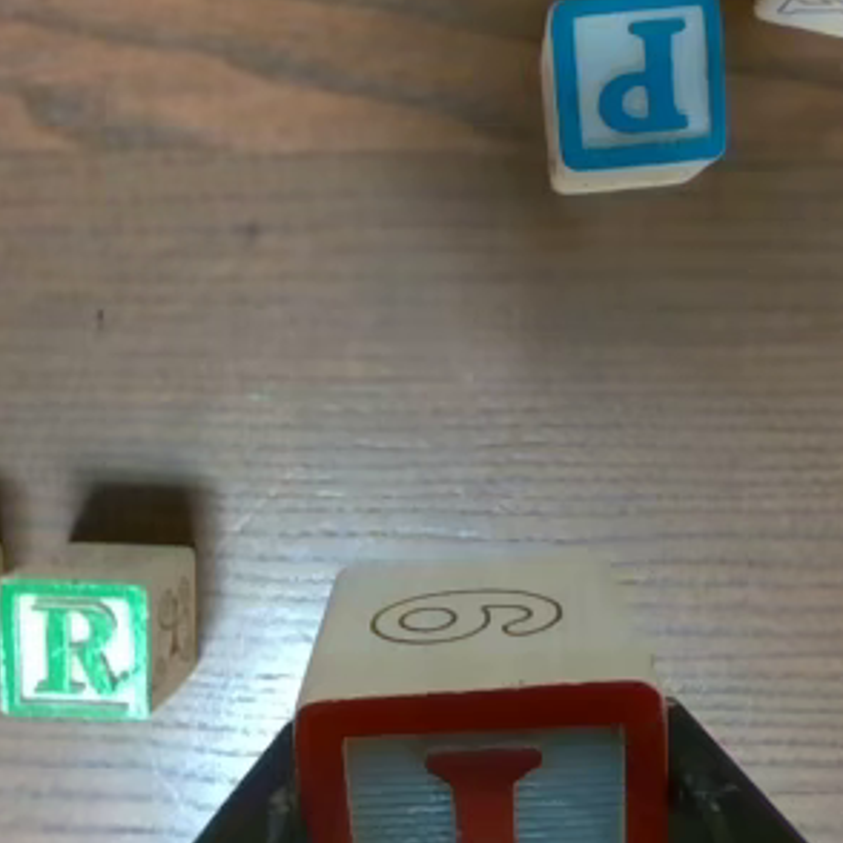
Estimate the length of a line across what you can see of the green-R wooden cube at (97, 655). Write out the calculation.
True size ~ 3.6 cm
Opposite edges: (97, 546), (97, 718)
Apparent size = 718 - 546 = 172 px
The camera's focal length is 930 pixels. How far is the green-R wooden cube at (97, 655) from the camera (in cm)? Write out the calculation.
Distance = focal length * true size / apparent size = 930 * 3.6 / 172 = 19.5 cm
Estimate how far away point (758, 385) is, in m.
0.199
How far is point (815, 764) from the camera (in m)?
0.209
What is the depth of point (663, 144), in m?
0.163
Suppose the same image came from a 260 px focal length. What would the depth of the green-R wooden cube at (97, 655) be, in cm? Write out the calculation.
Distance = focal length * true size / apparent size = 260 * 3.6 / 172 = 5.4 cm
